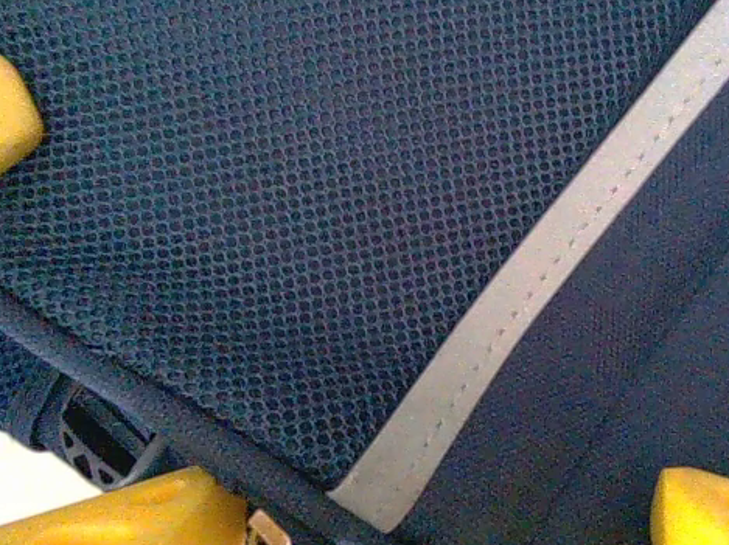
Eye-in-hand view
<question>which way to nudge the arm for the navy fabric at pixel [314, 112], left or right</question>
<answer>left</answer>
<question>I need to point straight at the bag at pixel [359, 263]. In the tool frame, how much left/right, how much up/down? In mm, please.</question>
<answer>left 15 / up 30</answer>
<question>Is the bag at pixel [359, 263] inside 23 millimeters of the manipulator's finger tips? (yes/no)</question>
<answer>no</answer>
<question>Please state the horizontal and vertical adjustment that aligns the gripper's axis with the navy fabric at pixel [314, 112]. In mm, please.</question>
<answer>left 23 / up 52</answer>
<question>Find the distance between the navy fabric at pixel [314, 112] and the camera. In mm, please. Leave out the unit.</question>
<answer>100</answer>
